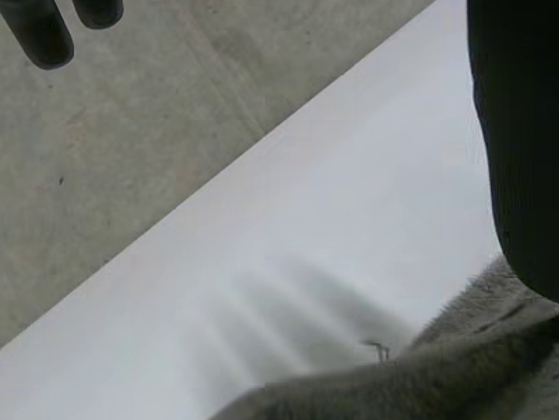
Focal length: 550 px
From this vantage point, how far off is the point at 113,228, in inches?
23.5in.
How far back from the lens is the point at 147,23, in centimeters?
57.1cm.
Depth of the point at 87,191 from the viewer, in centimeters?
57.9cm.
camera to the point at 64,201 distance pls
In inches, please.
22.5in.
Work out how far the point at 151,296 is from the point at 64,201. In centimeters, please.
18.2cm.
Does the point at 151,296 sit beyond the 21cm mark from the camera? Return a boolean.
True
